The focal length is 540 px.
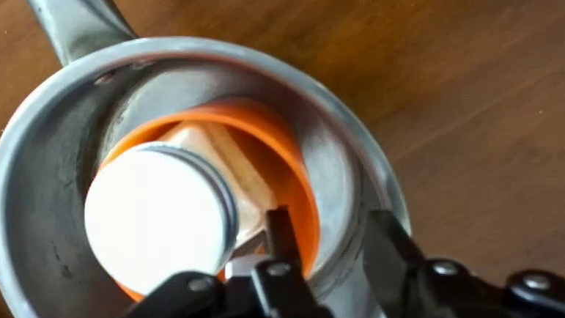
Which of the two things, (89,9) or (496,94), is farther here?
(496,94)

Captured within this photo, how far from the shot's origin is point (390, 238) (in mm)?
153

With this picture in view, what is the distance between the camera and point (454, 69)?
0.241 meters

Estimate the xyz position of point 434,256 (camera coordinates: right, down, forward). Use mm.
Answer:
(73, 48, 268)

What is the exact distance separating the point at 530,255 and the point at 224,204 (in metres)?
0.178

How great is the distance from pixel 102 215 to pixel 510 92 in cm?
18.0

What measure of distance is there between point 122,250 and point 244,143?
0.055 metres

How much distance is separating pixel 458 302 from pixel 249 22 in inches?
6.46

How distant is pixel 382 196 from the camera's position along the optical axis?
6.92 inches

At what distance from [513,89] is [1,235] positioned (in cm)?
21.8

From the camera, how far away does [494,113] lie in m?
0.246

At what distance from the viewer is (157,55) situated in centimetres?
16.6

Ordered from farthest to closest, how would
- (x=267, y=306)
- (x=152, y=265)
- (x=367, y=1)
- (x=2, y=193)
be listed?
(x=367, y=1)
(x=2, y=193)
(x=152, y=265)
(x=267, y=306)

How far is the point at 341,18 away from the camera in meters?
0.237

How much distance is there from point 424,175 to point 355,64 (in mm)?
61

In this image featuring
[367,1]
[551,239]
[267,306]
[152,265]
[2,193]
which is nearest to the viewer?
[267,306]

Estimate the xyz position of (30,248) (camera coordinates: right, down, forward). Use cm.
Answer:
(-10.3, 3.6, 21.0)

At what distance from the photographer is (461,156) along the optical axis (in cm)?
25.2

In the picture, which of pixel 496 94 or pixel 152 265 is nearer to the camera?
pixel 152 265

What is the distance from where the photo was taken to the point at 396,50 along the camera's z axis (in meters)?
0.240

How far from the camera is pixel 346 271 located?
0.810 feet

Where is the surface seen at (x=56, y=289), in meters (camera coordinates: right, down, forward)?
(-0.096, 0.056, 0.218)
